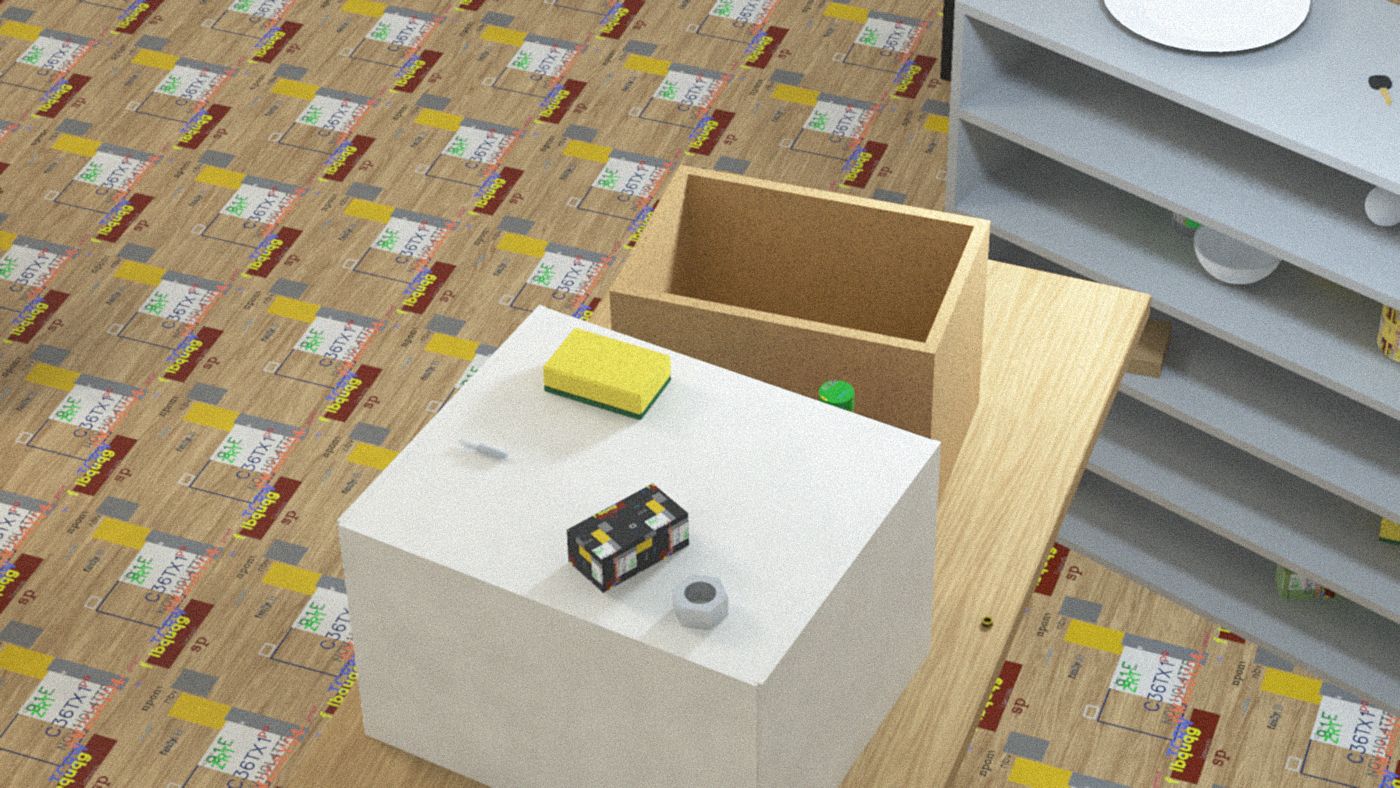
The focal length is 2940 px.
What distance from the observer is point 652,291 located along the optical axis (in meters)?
2.63

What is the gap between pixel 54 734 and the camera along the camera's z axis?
359.5 cm

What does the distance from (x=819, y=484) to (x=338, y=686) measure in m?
1.40

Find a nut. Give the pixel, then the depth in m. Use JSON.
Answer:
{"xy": [697, 592], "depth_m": 2.285}

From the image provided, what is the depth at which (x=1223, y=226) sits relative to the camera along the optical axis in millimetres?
3350

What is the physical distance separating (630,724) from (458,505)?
22.7 centimetres

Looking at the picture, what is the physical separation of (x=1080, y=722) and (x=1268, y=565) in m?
0.37

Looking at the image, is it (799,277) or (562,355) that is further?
(799,277)

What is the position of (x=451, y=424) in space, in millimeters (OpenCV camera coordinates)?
(-207, 25, 2455)

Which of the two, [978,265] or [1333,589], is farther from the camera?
[1333,589]

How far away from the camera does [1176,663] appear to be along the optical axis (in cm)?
365.9

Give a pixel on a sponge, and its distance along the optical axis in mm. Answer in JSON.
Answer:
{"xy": [607, 373], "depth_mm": 2459}

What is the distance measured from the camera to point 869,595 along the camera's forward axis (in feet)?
7.83

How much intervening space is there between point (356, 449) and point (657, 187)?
2.340 feet

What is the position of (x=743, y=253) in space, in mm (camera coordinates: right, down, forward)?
(41, -134, 2802)

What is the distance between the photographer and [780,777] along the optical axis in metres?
2.33

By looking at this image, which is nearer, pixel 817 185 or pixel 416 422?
pixel 416 422

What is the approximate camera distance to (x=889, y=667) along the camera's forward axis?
2.49 metres

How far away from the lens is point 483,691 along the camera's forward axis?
2399mm
